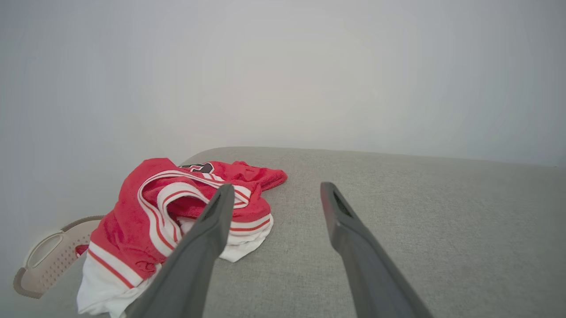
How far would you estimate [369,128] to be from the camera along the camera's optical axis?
58.7 centimetres

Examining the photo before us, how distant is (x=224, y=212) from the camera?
84 millimetres

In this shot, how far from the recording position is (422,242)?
0.794ft

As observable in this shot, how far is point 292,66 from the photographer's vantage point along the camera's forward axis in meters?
0.538

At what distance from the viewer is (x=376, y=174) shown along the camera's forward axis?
0.371 metres

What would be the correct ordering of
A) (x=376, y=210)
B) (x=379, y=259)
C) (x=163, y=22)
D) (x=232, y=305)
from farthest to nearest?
1. (x=163, y=22)
2. (x=376, y=210)
3. (x=232, y=305)
4. (x=379, y=259)

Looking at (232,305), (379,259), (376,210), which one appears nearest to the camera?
(379,259)

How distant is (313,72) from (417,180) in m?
0.343

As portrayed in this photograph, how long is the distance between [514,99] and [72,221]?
1.238 metres

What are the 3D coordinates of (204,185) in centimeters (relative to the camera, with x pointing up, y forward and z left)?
(-4.0, 26.9, 9.5)

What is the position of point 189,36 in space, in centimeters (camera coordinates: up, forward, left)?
(28.8, 52.9, 22.8)

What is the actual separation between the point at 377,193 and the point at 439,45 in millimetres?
400

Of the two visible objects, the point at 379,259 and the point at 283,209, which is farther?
the point at 283,209

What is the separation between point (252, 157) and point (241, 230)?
0.753 ft

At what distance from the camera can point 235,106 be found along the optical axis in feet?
1.954

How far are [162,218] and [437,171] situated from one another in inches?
16.80

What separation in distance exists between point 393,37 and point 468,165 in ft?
1.020

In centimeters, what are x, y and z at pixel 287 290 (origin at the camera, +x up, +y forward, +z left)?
(-13.5, 21.1, -0.6)

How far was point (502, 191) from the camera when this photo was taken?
1.027ft

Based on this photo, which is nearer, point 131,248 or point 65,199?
point 131,248

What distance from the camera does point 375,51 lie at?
1.633 ft

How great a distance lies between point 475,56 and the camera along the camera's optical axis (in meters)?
0.475

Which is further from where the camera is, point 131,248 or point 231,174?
point 231,174
